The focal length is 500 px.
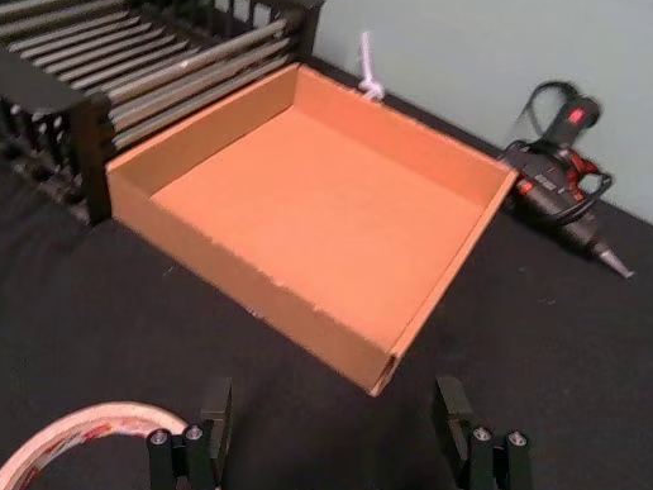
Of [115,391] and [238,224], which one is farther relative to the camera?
[238,224]

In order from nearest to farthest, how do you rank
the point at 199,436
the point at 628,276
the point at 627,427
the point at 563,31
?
1. the point at 199,436
2. the point at 627,427
3. the point at 628,276
4. the point at 563,31

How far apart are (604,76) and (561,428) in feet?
0.903

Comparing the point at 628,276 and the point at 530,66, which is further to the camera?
the point at 530,66

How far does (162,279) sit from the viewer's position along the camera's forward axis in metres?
0.289

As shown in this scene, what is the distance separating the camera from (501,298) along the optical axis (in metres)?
0.327

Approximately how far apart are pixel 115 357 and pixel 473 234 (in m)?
0.213

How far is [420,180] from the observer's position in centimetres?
40.0

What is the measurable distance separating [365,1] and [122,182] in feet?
1.023

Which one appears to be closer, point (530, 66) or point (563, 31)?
point (563, 31)

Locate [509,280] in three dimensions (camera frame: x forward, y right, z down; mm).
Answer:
(339, 124, 24)

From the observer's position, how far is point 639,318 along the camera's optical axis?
1.103 ft

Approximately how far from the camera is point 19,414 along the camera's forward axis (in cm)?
22.2

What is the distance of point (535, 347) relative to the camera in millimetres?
303

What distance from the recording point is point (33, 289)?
0.268 metres

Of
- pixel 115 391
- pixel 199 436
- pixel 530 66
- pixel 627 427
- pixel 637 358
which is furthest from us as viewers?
pixel 530 66

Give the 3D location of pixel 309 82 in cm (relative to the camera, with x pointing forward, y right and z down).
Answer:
(41.8, -1.5, -13.6)

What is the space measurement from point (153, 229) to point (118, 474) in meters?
0.136

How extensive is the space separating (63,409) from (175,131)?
0.181 meters

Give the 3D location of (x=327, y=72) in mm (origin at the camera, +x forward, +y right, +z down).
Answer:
(502, 0, -174)

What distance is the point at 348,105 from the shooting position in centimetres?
40.8

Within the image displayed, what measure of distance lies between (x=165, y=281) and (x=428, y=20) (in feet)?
1.085

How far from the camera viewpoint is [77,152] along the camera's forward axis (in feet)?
0.865
